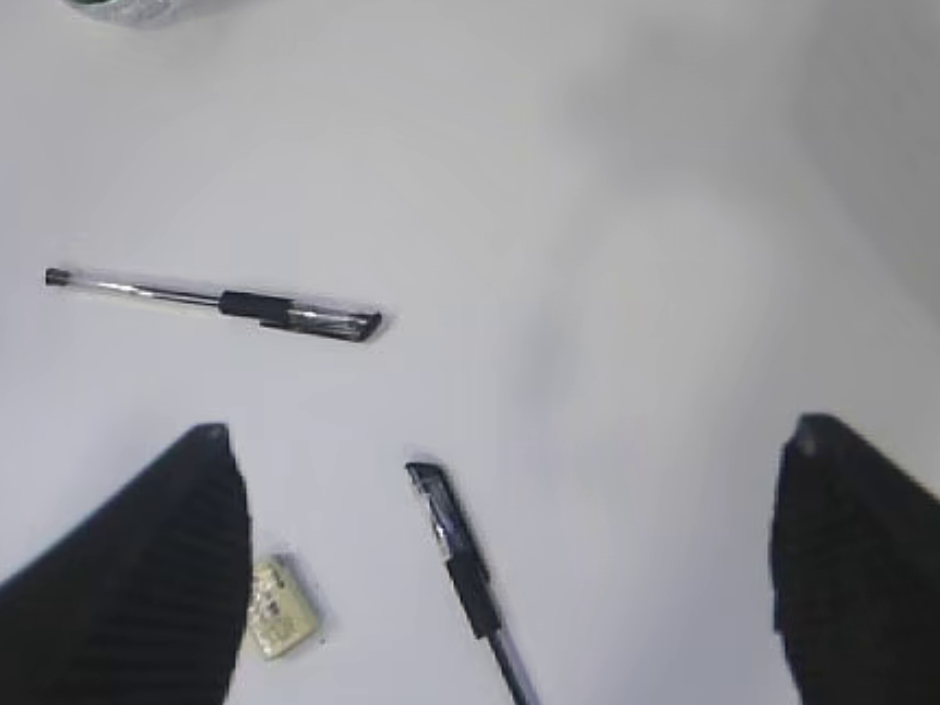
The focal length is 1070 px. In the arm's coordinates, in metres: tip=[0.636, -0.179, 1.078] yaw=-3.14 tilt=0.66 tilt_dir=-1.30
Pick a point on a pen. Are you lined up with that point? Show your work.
Pen: pixel (476, 594)
Where the gripper would land if it went straight down: (646, 447)
Error right in the image ≈ -0.064 m
Error up in the image ≈ -0.052 m
Image right, in the arm's axes = (cos(yaw), sin(yaw)) = (cos(-3.14), sin(-3.14)) = (-1.000, -0.002)
Image up, in the arm's axes = (-sin(yaw), cos(yaw)) = (0.002, -1.000)
Move = error right × image right + error up × image up = -0.064 × (-1.000, -0.002) + (-0.052) × (0.002, -1.000) = (0.064, 0.052) m
Target = tip + move = (0.636, -0.179) + (0.064, 0.052) = (0.700, -0.127) m
Length of the move = √(0.064² + 0.052²) = 0.082 m
Lined up (within 0.02 m)? 0.082 ≥ 0.02, so no
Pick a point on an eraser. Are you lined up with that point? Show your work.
Eraser: pixel (278, 603)
Where the gripper would land if it went straight down: (646, 447)
Error right in the image ≈ -0.138 m
Error up in the image ≈ -0.055 m
Image right, in the arm's axes = (cos(yaw), sin(yaw)) = (cos(-3.14), sin(-3.14)) = (-1.000, -0.002)
Image up, in the arm's axes = (-sin(yaw), cos(yaw)) = (0.002, -1.000)
Move = error right × image right + error up × image up = -0.138 × (-1.000, -0.002) + (-0.055) × (0.002, -1.000) = (0.138, 0.055) m
Target = tip + move = (0.636, -0.179) + (0.138, 0.055) = (0.774, -0.124) m
Length of the move = √(0.138² + 0.055²) = 0.149 m
Lined up (within 0.02 m)? 0.149 ≥ 0.02, so no
